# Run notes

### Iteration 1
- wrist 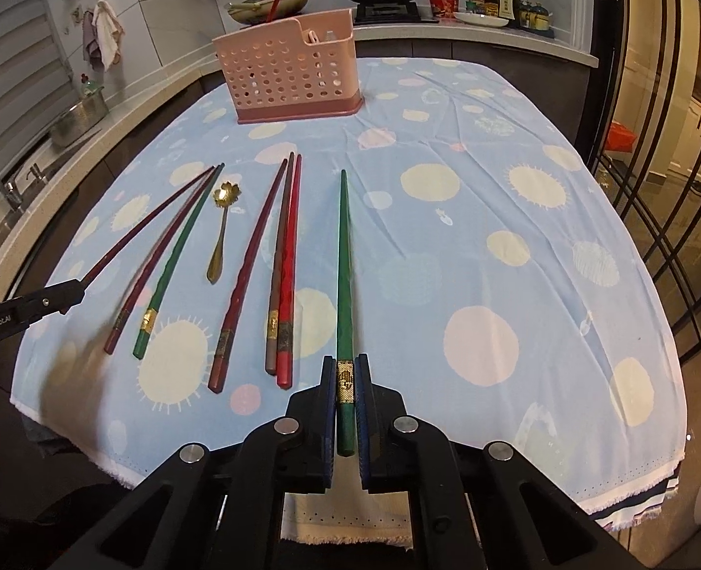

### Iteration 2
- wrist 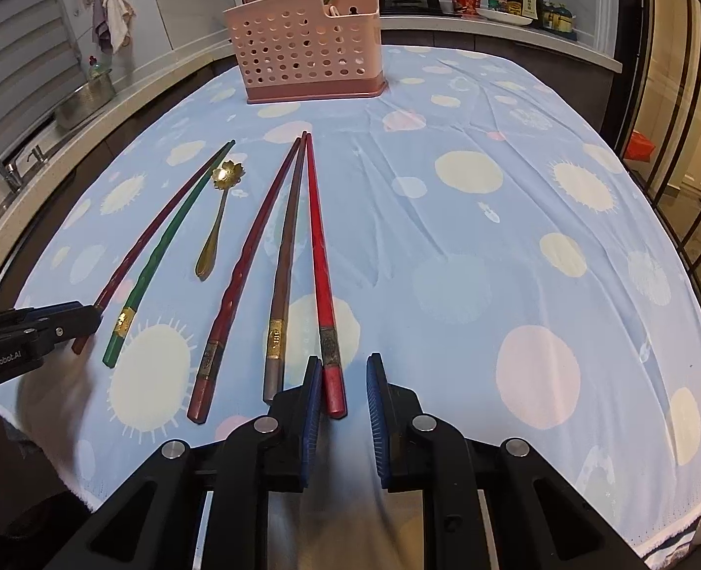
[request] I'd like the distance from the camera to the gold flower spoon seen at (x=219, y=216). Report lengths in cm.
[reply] ~20.0 centimetres.
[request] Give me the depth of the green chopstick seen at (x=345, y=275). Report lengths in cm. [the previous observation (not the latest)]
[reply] ~18.0 centimetres.
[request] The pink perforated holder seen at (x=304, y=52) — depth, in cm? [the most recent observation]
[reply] ~27.5 centimetres.
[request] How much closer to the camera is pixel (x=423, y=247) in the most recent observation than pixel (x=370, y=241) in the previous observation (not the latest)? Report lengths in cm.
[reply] 5.3 centimetres.
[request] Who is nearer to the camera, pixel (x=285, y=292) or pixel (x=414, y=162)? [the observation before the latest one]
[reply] Pixel (x=285, y=292).
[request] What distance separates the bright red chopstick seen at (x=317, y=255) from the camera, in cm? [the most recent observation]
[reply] ~16.6 centimetres.
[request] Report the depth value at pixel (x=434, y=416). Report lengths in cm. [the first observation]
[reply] ~14.0 centimetres.
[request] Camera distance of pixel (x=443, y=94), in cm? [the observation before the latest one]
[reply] ~38.2 centimetres.
